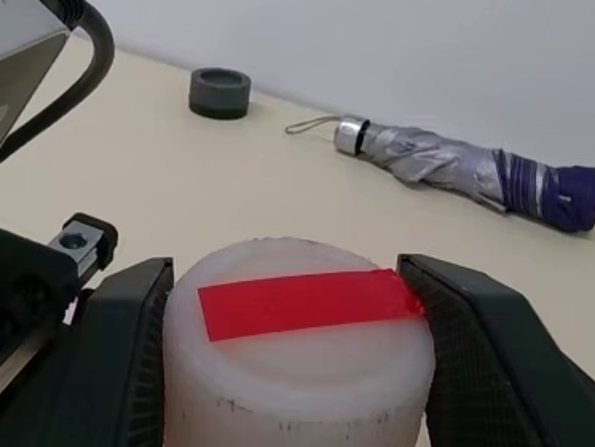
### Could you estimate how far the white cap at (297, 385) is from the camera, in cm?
7.8 centimetres.

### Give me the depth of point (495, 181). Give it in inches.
21.9 inches.

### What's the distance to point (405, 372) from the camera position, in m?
0.083 metres.

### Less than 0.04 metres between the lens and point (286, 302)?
No.

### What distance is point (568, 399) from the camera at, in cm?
6.8 centimetres.

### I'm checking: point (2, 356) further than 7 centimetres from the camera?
Yes.

